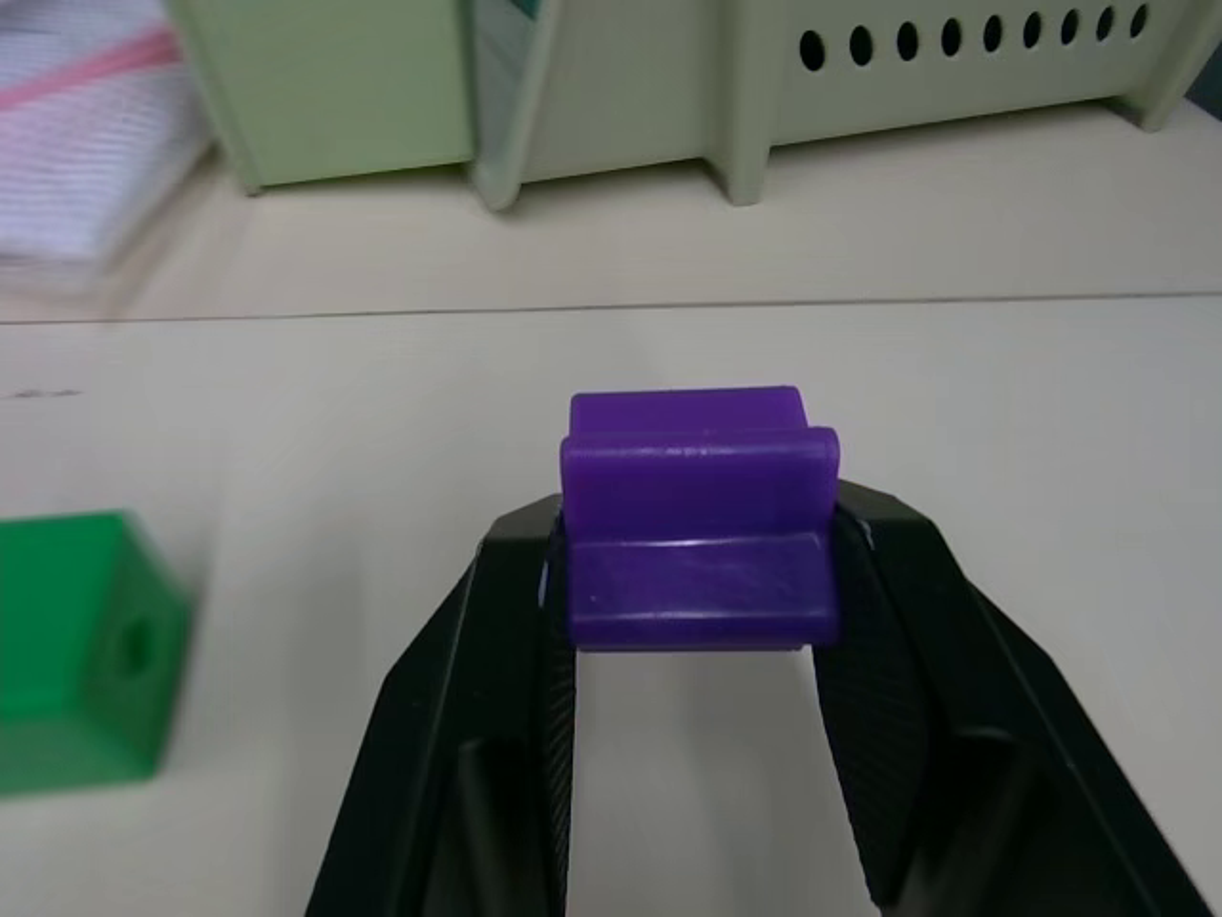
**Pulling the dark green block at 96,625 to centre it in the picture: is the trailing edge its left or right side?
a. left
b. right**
a. left

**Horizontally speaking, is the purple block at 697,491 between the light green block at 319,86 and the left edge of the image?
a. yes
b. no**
b. no

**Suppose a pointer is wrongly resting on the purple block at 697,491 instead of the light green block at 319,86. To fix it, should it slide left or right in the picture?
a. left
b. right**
a. left

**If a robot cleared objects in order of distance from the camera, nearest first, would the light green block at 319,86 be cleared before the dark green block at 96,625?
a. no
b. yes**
a. no

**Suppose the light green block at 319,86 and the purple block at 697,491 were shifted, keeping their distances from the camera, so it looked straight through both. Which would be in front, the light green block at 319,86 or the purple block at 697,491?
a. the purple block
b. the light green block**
a. the purple block

